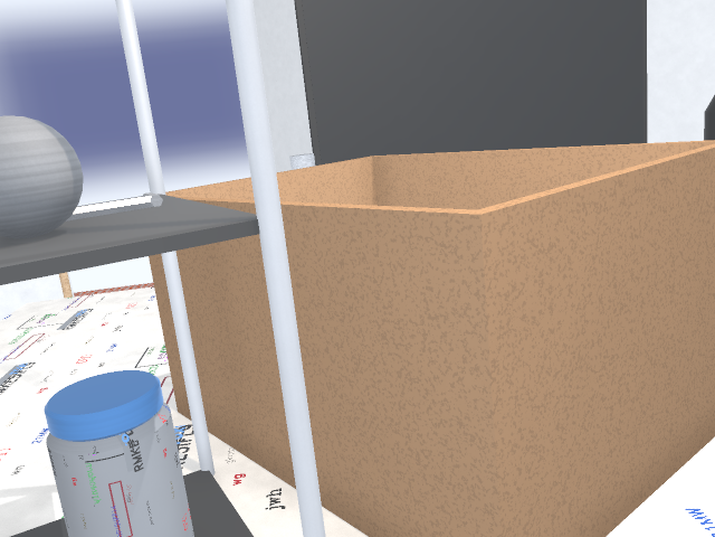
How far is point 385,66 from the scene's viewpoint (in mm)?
950

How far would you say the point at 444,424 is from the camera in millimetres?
339

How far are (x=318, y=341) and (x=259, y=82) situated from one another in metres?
0.20

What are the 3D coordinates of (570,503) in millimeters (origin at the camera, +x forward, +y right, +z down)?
(368, 121, 134)

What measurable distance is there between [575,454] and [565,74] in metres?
0.83

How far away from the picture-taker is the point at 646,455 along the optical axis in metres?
0.43

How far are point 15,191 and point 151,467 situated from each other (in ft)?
0.52

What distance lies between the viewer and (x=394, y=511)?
392 mm

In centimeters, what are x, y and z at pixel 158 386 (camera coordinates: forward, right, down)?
(34.7, -11.0, 6.5)

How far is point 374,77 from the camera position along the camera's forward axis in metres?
0.95

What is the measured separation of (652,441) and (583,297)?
0.14 metres

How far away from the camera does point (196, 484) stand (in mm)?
490

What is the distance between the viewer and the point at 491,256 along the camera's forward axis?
296 millimetres

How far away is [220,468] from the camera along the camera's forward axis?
52.3cm

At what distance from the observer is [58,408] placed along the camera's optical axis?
32.6 centimetres

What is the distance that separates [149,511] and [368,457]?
0.14 metres

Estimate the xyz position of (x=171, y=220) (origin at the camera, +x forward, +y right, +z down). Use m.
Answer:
(0.299, -0.089, -0.023)

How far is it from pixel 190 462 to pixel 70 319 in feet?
1.97
